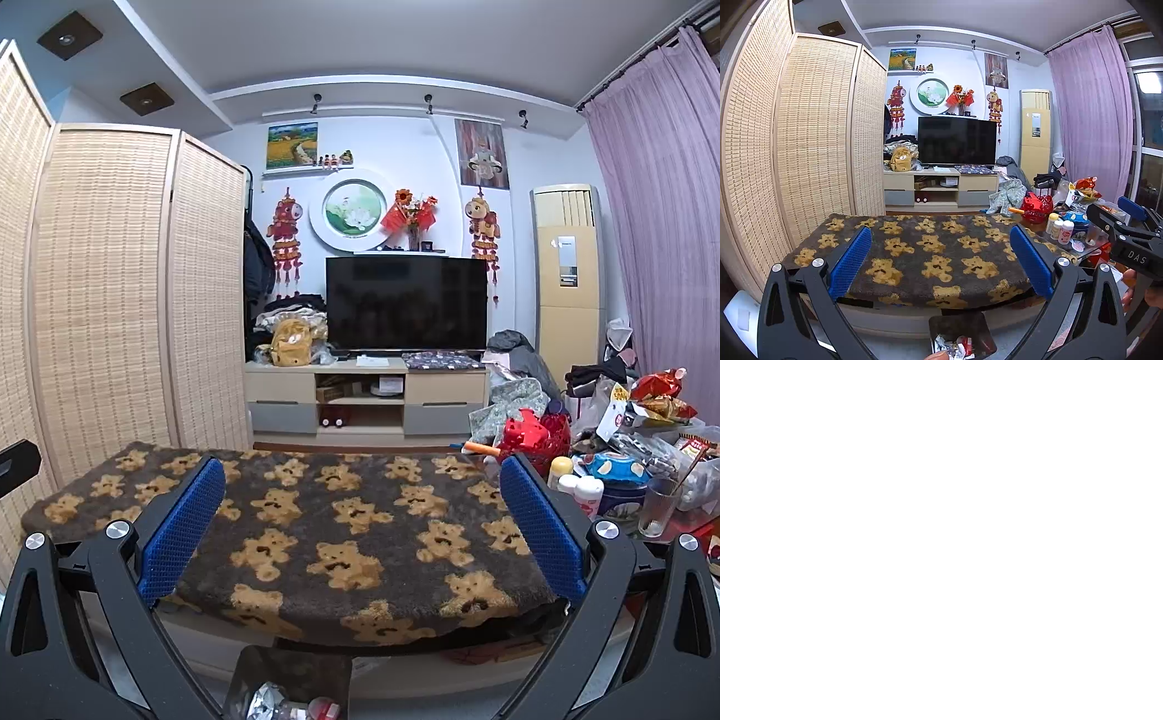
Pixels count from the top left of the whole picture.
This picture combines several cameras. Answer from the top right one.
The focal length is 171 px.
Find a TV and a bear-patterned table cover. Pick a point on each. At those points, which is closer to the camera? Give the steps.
TV: pixel (957, 140), depth: about 223.7 cm
Bear-patterned table cover: pixel (930, 250), depth: about 61.7 cm
Comparison: 61.7 < 223.7
Closer to the camera: bear-patterned table cover
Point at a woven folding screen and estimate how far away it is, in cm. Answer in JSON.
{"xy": [803, 138], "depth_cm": 64.8}
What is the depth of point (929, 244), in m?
0.651
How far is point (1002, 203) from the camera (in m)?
1.915
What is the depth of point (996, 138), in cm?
242.7
